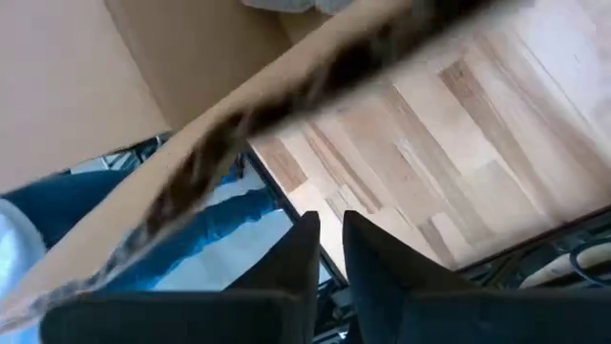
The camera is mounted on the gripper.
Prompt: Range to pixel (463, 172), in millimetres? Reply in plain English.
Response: The range from the camera to pixel (463, 172) is 377 millimetres.

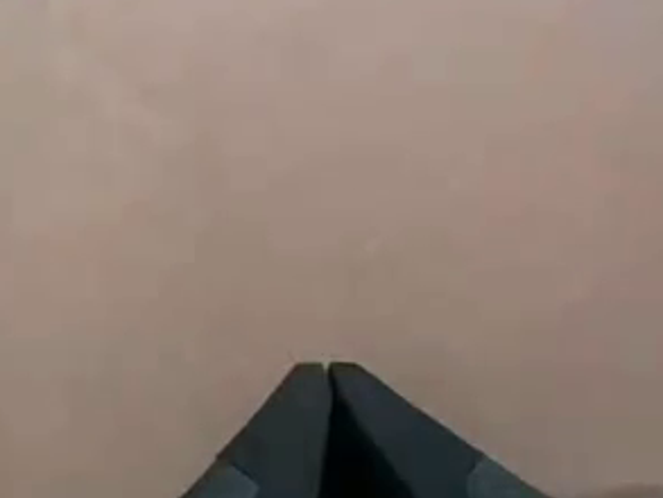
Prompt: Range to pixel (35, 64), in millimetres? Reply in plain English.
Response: The range from the camera to pixel (35, 64) is 179 millimetres.

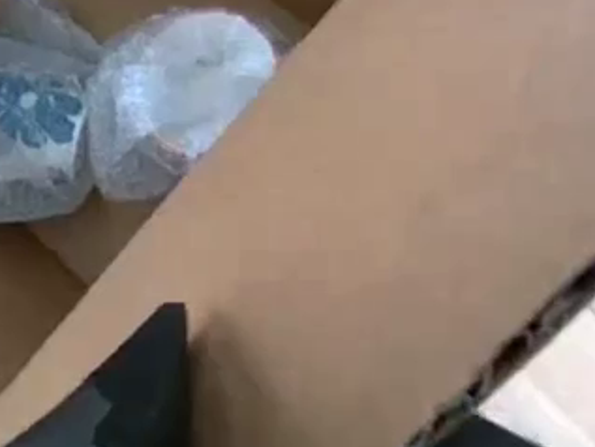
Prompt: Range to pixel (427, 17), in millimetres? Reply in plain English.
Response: The range from the camera to pixel (427, 17) is 103 millimetres.

